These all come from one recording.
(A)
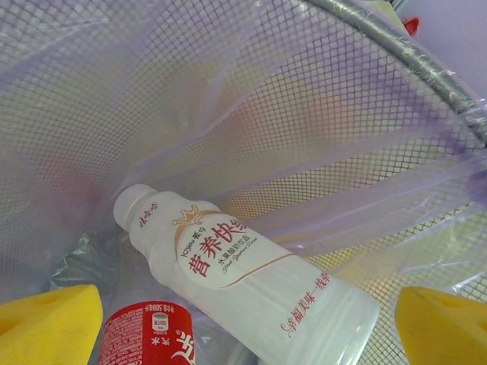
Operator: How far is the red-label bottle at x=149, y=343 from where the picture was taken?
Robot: Approximately 19.1 cm.
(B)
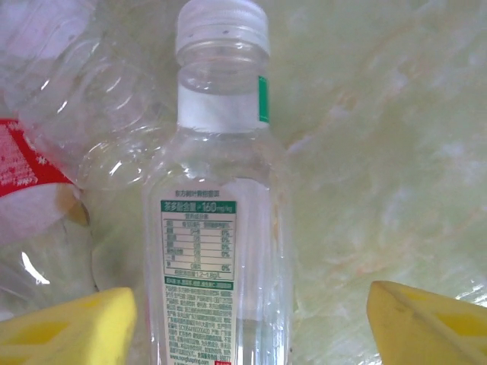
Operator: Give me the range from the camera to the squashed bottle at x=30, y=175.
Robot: Approximately 15.1 cm.
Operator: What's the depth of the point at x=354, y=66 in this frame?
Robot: Approximately 14.3 cm.
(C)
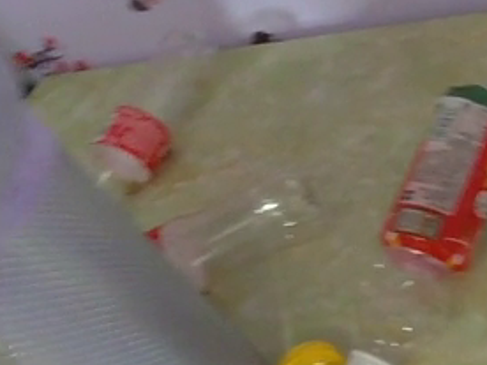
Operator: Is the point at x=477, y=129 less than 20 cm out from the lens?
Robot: No.
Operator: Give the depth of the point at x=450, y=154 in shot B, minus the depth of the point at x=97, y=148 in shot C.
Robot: -53.2 cm.
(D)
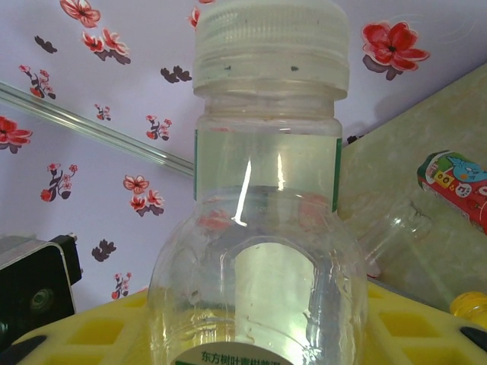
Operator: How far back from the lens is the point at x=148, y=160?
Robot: Approximately 87.9 cm.
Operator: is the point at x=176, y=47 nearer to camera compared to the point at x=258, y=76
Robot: No.
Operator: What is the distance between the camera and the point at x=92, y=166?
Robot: Approximately 80.3 cm.
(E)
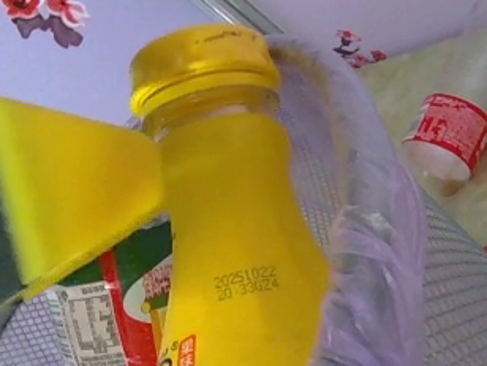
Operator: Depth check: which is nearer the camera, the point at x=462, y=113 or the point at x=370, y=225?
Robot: The point at x=370, y=225.
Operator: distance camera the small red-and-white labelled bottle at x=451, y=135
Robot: Approximately 48.4 cm.
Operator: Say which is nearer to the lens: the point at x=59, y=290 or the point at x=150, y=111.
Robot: The point at x=150, y=111.
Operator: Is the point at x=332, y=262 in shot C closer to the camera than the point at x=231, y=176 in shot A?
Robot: No.
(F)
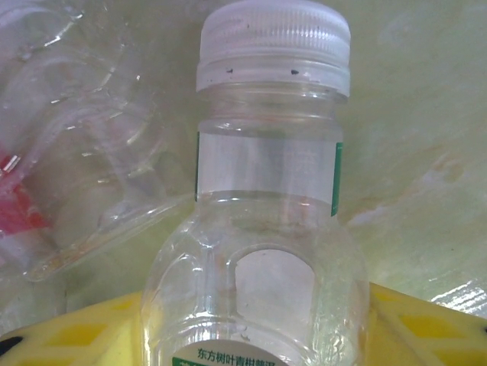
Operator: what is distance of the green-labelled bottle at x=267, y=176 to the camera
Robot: Approximately 7.7 cm.
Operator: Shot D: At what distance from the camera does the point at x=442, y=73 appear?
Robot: Approximately 48.9 cm.
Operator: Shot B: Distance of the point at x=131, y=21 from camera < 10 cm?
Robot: No.
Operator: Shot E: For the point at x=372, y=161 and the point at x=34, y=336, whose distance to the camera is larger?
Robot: The point at x=34, y=336.
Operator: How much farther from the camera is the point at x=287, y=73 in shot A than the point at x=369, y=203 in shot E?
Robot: 4.8 cm.
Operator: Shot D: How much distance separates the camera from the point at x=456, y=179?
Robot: Approximately 34.6 cm.
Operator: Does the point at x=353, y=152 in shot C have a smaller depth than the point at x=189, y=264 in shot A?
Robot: No.
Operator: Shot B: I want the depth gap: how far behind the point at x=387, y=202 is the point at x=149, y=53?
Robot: Approximately 3.5 cm.
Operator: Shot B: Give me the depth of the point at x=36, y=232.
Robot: Approximately 20.5 cm.
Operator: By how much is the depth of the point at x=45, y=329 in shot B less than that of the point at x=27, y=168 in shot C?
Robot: 19.1 cm.
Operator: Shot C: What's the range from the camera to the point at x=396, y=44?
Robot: Approximately 62.6 cm.
